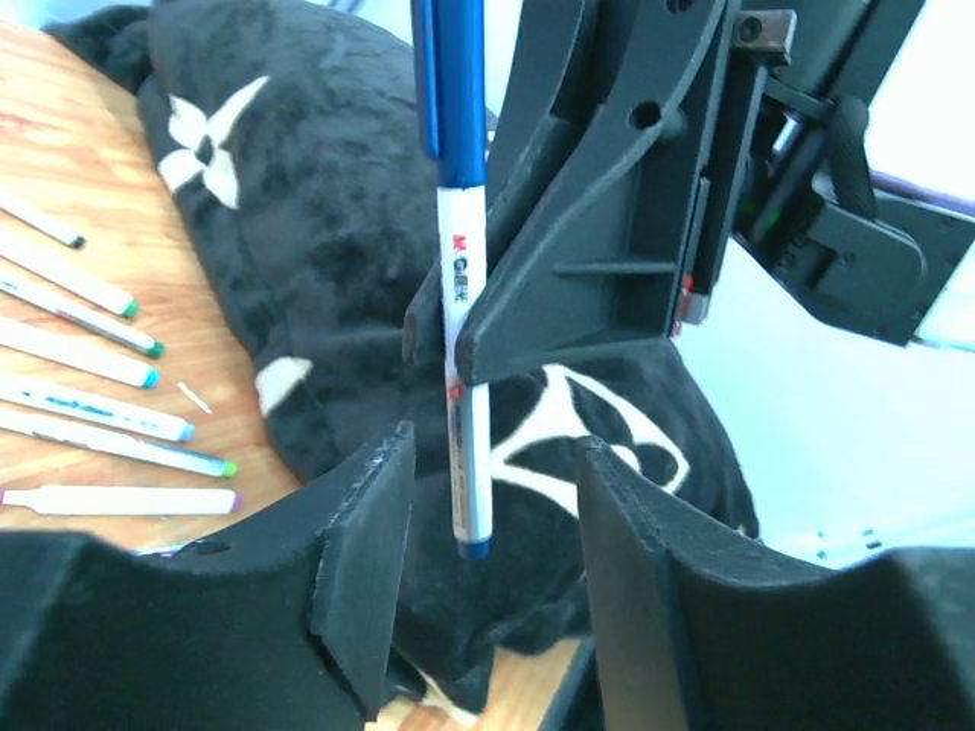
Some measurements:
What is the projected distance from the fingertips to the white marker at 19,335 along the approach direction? 0.124 metres along the approach axis.
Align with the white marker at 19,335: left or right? For the white marker at 19,335, it's left.
